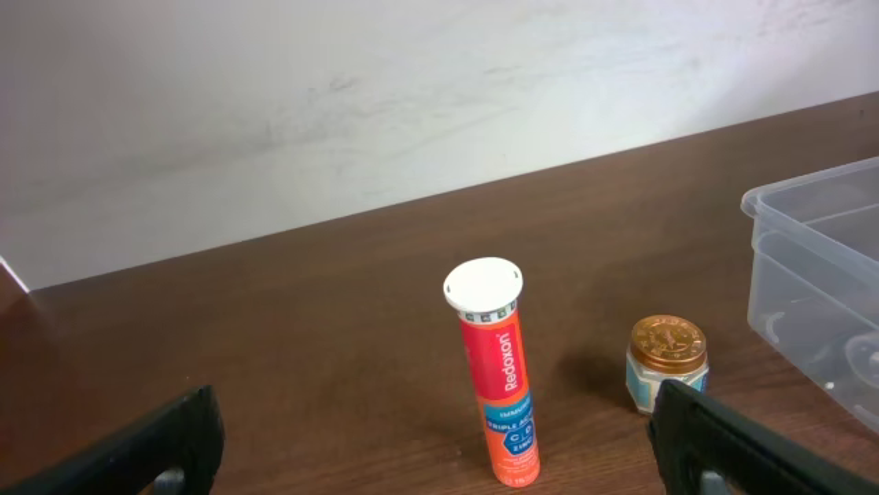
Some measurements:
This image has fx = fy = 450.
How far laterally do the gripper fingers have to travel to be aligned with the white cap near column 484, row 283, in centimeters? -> 1.8 centimeters right
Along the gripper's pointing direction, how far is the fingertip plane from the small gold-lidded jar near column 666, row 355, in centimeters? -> 12.0 centimeters
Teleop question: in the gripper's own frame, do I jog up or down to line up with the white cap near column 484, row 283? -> Down
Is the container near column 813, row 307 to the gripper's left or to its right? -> Right
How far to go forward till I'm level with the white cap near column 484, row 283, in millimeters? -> 86 millimeters
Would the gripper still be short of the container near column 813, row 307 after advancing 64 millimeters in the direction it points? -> Yes
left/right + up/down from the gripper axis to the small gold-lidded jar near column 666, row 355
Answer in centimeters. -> 12.2 centimeters right / 8.5 centimeters down
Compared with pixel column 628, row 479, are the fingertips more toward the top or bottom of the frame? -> Top
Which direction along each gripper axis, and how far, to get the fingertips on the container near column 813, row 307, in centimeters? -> 21.4 centimeters right / 7.0 centimeters down / 14.3 centimeters forward
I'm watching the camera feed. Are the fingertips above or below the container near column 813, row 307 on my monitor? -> Below
